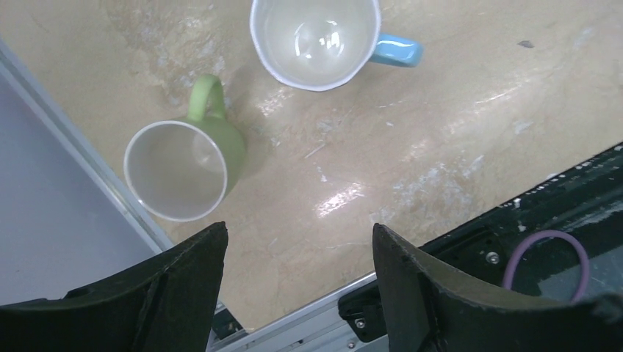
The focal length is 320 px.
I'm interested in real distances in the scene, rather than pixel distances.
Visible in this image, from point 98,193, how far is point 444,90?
411 mm

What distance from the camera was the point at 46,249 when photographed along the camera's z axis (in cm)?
30.9

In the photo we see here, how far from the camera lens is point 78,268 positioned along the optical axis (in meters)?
0.33

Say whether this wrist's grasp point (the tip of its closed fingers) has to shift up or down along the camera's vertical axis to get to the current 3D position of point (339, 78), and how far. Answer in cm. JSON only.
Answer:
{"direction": "up", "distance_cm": 9.3}

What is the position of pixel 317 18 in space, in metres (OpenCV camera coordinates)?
(0.000, -0.152, 0.297)

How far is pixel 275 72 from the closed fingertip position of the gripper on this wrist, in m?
0.11

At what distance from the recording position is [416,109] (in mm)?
319

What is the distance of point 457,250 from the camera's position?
357mm

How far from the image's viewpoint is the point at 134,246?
39.2cm

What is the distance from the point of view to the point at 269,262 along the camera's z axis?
37.7cm

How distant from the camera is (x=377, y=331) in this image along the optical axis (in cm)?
39.1

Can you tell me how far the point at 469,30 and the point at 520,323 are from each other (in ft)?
1.05

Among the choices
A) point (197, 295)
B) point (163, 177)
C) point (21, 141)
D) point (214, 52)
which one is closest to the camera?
point (197, 295)

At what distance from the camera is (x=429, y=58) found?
30.4cm

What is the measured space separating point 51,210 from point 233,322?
247 millimetres

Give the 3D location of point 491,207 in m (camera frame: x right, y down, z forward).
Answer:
(0.193, 0.032, 0.347)

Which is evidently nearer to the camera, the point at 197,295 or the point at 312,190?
the point at 197,295

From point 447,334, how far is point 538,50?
1.097 ft

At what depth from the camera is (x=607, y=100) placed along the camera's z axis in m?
0.31

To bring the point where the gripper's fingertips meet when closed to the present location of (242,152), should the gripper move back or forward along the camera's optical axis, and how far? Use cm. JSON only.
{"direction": "forward", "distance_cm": 15.9}

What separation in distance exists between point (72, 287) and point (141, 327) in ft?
1.05

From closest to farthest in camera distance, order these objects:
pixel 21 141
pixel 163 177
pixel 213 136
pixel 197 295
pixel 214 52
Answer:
pixel 197 295 < pixel 213 136 < pixel 163 177 < pixel 214 52 < pixel 21 141

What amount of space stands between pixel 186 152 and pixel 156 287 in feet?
0.88

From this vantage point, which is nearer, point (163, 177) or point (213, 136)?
point (213, 136)

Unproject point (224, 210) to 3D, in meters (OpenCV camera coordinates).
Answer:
(-0.105, 0.037, 0.359)

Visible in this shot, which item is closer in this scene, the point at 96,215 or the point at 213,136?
the point at 213,136

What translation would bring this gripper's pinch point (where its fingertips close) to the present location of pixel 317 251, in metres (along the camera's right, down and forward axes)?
(0.009, 0.061, 0.222)
